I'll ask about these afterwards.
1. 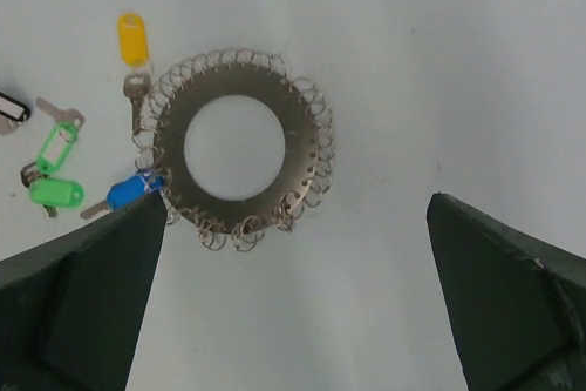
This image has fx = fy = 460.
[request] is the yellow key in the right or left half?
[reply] Left
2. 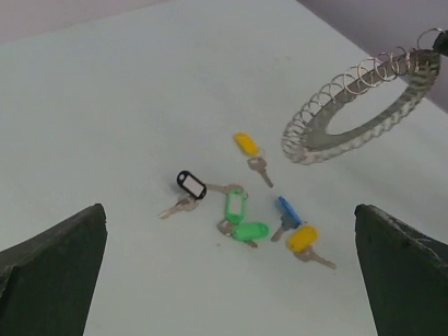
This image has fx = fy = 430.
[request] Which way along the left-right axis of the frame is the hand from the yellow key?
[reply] Left
